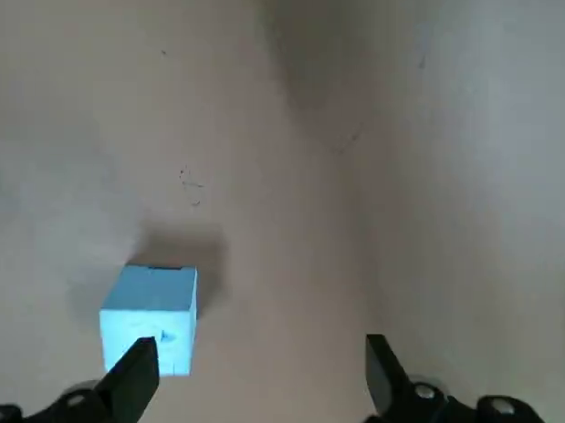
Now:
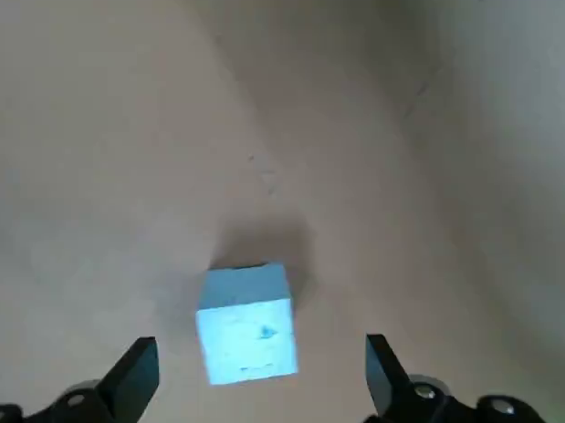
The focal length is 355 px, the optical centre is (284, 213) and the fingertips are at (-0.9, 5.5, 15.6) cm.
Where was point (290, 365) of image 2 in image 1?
[184, 367]
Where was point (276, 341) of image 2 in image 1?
[173, 345]
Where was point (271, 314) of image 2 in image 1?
[172, 322]
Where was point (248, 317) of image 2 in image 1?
[150, 322]
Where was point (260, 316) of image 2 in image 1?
[162, 322]
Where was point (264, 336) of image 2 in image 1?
[163, 340]
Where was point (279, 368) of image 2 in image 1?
[174, 369]
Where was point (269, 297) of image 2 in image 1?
[173, 307]
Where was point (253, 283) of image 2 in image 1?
[163, 288]
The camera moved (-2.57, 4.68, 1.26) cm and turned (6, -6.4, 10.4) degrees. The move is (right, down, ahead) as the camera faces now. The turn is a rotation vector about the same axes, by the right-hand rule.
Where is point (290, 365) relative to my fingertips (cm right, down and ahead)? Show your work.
In image 1: (184, 367)
Lens distortion: small
Corrected for the turn = (184, 367) rotated by (-6, 6.4, -10.4) degrees = (255, 422)
Shift in y = 422 - 365 = 57 px
Pixels from centre = 422 - 213 = 209 px
Depth = (focal length * move down - pixels from centre * move ahead) / shift = (355 * 4.68 - 209 * 1.26) / 57 = (1661.4 - 263.34) / 57 = 1398.06 / 57 = 24.5 cm
Right of the camera = (x - centre x) * depth / focal length = (290 - 284) * 24.5 / 355 = 0.4 cm
Down from the camera = (y - centre y) * depth / focal length = (365 - 213) * 24.5 / 355 = 10.5 cm
Offset = (right, down, depth) - fingertips = (0.4, 10.5, 24.5) - (-0.9, 5.5, 15.6) = (1.3, 5.0, 8.9) cm
Between the fingers? no
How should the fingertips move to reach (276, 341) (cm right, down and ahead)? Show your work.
In image 1: (173, 345)
Lens distortion: small
Corrected for the turn = (173, 345) rotated by (-6, 6.4, -10.4) degrees = (240, 400)
Shift in y = 400 - 341 = 59 px
Pixels from centre = 400 - 213 = 187 px
Depth = (focal length * move down - pixels from centre * move ahead) / shift = (355 * 4.68 - 187 * 1.26) / 59 = (1661.4 - 235.62) / 59 = 1425.78 / 59 = 24.2 cm
Right of the camera = (x - centre x) * depth / focal length = (276 - 284) * 24.2 / 355 = -0.5 cm
Down from the camera = (y - centre y) * depth / focal length = (341 - 213) * 24.2 / 355 = 8.7 cm
Offset = (right, down, depth) - fingertips = (-0.5, 8.7, 24.2) - (-0.9, 5.5, 15.6) = (0.4, 3.2, 8.6) cm
Between the fingers? no
